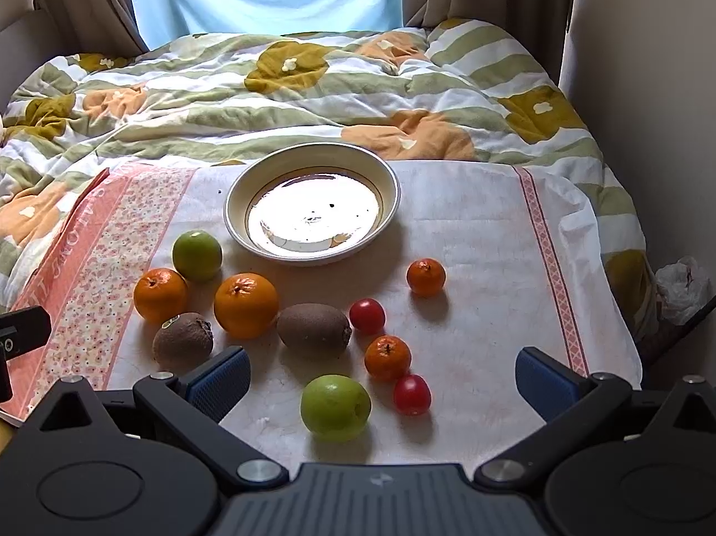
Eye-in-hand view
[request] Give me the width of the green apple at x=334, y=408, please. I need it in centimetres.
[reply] 5.2 cm
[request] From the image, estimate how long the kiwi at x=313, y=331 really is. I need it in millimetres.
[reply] 65 mm
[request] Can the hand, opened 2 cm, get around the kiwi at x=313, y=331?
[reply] no
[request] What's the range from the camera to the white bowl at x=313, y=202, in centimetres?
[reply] 48.3 cm
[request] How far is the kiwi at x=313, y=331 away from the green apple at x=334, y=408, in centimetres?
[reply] 7.6 cm
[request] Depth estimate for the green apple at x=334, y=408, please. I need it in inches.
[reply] 11.2 in
